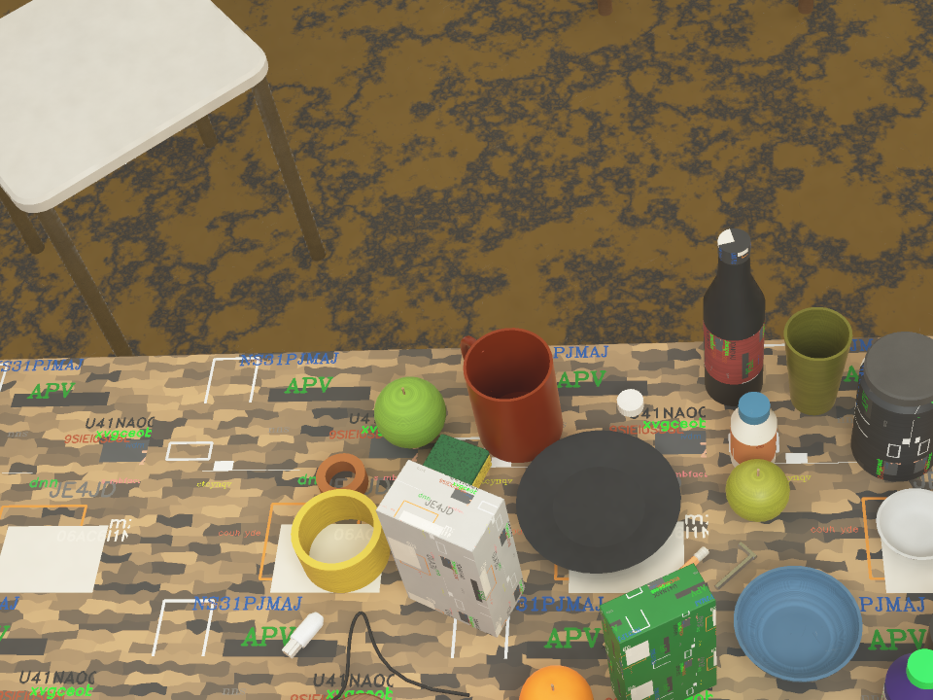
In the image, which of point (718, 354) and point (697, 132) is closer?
point (718, 354)

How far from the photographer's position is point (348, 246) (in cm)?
264.7

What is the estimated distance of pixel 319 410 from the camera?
162.2cm

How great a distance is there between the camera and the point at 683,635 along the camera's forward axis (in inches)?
49.82

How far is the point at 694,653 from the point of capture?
130.3 centimetres

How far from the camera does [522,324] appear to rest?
2492 millimetres

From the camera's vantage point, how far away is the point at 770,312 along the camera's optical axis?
7.988 feet

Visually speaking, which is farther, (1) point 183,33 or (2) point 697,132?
(2) point 697,132

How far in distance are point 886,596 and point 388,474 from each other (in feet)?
1.678

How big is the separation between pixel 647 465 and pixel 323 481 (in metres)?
0.333

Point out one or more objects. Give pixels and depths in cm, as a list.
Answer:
- box (452, 546): 131.1 cm

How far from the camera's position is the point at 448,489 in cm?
133.6

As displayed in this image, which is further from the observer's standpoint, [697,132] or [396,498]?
[697,132]

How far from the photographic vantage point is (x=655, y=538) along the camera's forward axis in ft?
4.785

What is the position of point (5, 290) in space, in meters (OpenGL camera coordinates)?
(-0.832, 0.108, -2.702)

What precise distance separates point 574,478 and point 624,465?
5.2cm

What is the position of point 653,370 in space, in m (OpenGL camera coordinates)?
(0.199, -0.022, -1.591)

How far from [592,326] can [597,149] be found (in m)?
0.398
